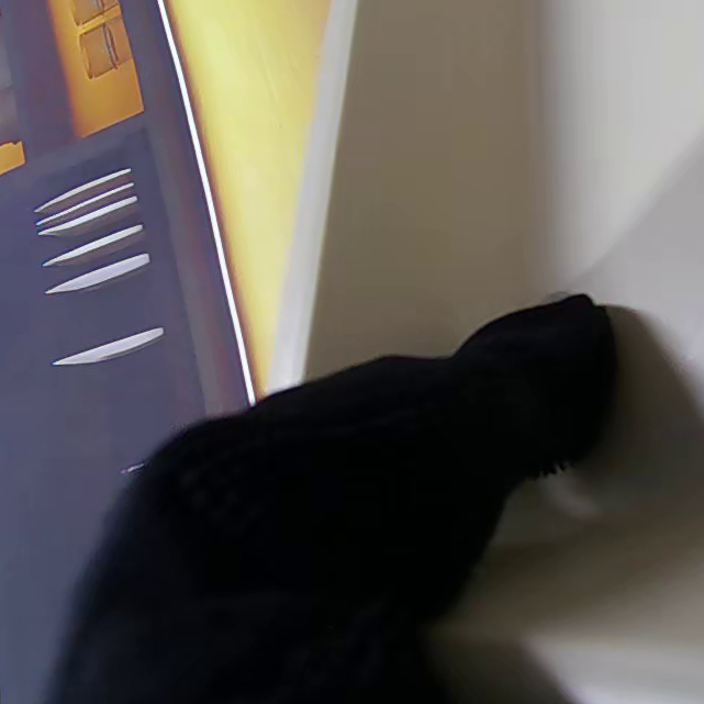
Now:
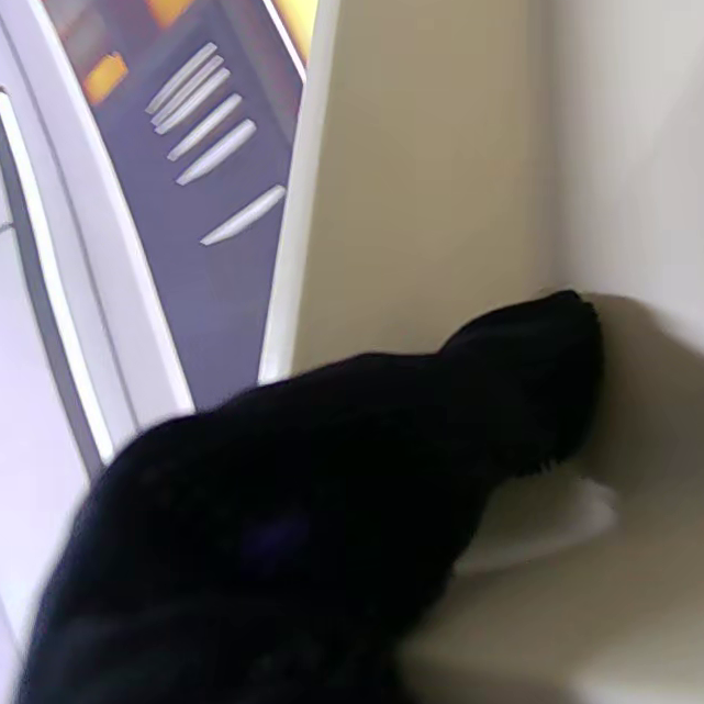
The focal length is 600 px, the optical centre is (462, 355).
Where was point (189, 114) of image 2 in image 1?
[84, 226]
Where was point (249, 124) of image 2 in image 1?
[144, 257]
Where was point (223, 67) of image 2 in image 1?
[133, 194]
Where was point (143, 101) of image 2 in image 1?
[35, 199]
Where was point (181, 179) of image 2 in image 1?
[53, 290]
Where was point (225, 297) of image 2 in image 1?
[63, 429]
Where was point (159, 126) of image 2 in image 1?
[46, 229]
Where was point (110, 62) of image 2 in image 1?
[9, 149]
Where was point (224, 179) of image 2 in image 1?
[100, 304]
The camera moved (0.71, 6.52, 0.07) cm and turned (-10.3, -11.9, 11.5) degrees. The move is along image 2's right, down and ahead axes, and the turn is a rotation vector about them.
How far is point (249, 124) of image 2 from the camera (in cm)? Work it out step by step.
In image 1: (144, 257)
Lens distortion: small
With the camera's turn undone = (144, 257) rotated by (10.3, 11.9, -11.5) degrees = (259, 207)
Shift in y = 207 − 124 = 83 px
Pixels from centre = 207 − 355 = -148 px
Depth = (focal length × move down − pixels from centre × move ahead) / shift = (600 × 6.52 − (-148) × 0.07) / 83 = (3912 − (-10.36)) / 83 = 3922.36 / 83 = 47.3 cm
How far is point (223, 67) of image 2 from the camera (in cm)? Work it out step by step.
In image 1: (133, 194)
Lens distortion: small
With the camera's turn undone = (133, 194) rotated by (10.3, 11.9, -11.5) degrees = (233, 149)
Shift in y = 149 − 67 = 82 px
Pixels from centre = 149 − 355 = -206 px
Depth = (focal length × move down − pixels from centre × move ahead) / shift = (600 × 6.52 − (-206) × 0.07) / 82 = (3912 − (-14.42)) / 82 = 3926.42 / 82 = 47.9 cm
